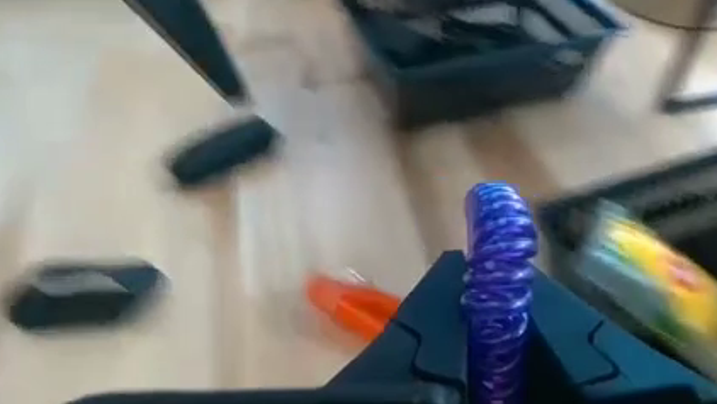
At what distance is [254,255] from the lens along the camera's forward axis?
277 millimetres

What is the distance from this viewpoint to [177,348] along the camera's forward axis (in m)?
0.245

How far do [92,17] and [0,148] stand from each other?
0.493 ft

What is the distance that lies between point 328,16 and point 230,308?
26.6 centimetres

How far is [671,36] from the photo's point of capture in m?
0.406

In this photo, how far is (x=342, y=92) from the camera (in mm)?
366

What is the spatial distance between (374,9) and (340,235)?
0.548 ft

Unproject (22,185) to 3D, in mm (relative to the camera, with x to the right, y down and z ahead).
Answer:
(-175, -9, 316)

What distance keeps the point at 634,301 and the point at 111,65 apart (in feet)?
1.174

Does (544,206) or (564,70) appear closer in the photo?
(544,206)

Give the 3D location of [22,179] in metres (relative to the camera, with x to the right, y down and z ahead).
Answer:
(-0.177, -0.013, 0.320)

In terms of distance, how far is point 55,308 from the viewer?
0.824ft

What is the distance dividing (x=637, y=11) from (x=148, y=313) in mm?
418

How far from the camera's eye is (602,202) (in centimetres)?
22.1

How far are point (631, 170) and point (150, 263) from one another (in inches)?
10.18

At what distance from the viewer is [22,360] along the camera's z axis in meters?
0.246

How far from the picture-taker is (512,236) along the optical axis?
77 millimetres

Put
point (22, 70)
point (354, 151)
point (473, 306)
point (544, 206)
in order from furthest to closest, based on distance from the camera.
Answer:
point (22, 70), point (354, 151), point (544, 206), point (473, 306)

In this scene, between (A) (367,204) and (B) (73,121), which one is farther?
(B) (73,121)

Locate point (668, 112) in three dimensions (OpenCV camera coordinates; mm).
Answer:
(206, -59, 340)

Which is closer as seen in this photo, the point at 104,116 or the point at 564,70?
the point at 564,70

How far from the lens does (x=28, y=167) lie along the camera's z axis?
327mm

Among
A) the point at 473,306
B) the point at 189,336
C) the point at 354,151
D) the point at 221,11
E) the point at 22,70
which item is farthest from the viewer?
the point at 221,11
